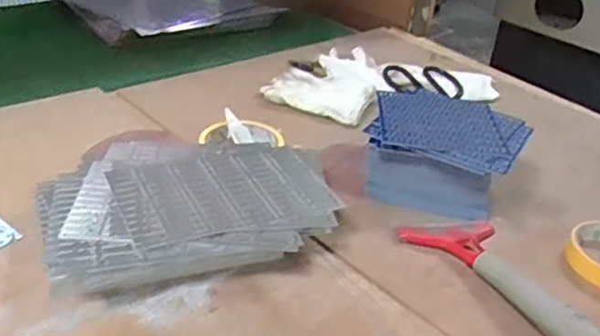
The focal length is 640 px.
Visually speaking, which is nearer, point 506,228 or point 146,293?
point 146,293

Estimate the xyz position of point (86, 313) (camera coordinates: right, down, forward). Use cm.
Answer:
(-16.2, 11.1, 48.8)

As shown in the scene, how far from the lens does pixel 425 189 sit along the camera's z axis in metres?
0.658

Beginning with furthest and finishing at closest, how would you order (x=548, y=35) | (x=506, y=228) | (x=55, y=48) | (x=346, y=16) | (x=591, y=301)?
(x=548, y=35) > (x=346, y=16) > (x=55, y=48) > (x=506, y=228) > (x=591, y=301)

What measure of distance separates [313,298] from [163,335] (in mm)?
125

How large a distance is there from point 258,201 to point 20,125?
32.3 cm

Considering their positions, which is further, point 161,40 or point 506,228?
point 161,40

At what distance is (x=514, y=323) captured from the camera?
512 millimetres

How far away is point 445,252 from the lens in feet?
1.935

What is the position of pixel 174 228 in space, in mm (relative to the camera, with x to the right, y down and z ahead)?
(-104, 50, 531)

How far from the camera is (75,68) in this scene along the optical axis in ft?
3.308

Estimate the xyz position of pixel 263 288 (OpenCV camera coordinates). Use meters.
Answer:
(-0.030, 0.100, 0.532)

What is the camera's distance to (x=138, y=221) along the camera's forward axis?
1.755 feet

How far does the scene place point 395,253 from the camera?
590mm

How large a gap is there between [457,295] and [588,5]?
1.837m

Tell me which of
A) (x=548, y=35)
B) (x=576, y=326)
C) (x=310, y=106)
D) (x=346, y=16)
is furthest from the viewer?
(x=548, y=35)

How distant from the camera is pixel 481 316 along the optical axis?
521 millimetres

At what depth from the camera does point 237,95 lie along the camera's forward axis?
0.845 m

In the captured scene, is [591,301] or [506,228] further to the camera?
[506,228]

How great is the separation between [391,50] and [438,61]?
0.323 feet

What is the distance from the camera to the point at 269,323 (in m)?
0.496

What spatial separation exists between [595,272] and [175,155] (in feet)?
1.342

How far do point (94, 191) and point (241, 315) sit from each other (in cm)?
18.1
